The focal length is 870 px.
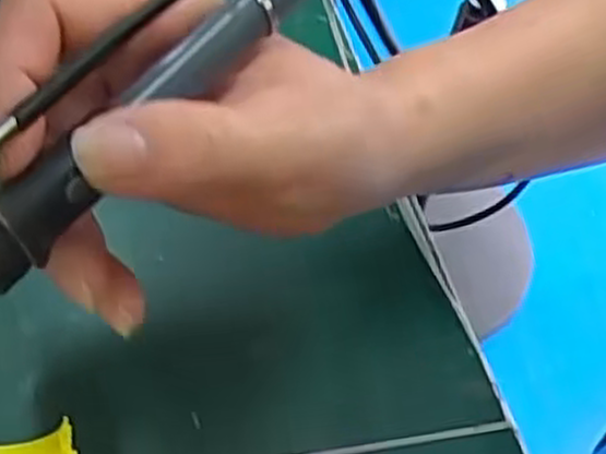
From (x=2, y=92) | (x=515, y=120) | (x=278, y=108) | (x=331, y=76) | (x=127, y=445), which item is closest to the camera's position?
(x=2, y=92)

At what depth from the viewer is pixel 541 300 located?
50.62 inches

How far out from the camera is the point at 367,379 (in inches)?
12.28

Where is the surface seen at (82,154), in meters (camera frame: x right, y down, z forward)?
(-0.048, -0.016, 0.187)

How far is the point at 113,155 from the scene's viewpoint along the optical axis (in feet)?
0.627

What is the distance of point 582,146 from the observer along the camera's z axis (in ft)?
1.084

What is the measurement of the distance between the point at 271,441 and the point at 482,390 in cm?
8.0

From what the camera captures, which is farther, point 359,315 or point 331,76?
point 359,315

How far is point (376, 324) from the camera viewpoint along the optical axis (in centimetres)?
32.4

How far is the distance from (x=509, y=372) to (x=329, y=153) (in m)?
1.085

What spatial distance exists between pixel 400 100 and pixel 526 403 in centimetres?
105.6

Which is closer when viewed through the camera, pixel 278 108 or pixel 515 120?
pixel 278 108

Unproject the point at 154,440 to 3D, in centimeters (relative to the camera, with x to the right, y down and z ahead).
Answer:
(-4.9, 7.0, 28.1)

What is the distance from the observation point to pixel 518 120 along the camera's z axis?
0.306 meters

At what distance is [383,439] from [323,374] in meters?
0.031

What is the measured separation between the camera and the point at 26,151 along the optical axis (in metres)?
0.197

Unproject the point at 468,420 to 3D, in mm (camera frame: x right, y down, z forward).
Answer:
(58, 68, 307)

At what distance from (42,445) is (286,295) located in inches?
4.03

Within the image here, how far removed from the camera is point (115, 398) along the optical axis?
0.926 feet

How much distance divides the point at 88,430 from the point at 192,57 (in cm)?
13.0

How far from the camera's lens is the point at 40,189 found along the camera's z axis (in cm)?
19.6

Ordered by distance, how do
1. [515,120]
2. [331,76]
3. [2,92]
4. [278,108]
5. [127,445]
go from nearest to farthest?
[2,92] < [278,108] < [331,76] < [127,445] < [515,120]

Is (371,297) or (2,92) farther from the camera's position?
(371,297)
